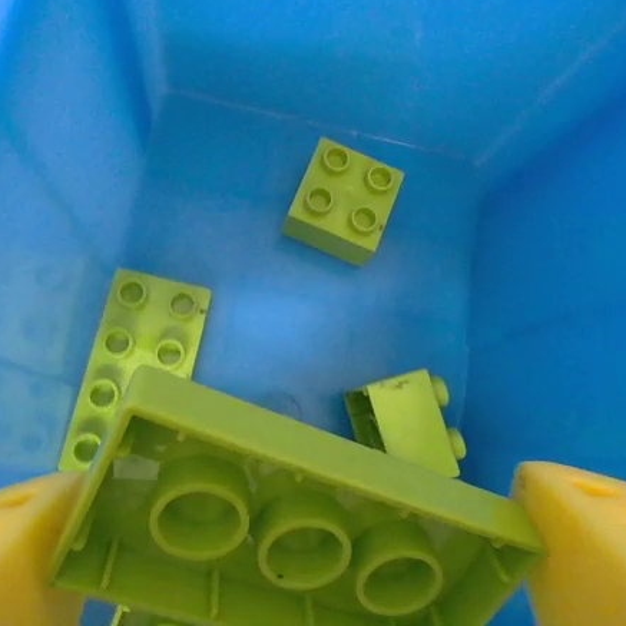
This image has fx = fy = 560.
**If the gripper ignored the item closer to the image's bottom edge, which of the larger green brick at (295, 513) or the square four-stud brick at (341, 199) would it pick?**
the square four-stud brick

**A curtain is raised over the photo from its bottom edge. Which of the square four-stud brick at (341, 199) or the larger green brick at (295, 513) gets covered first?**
the larger green brick

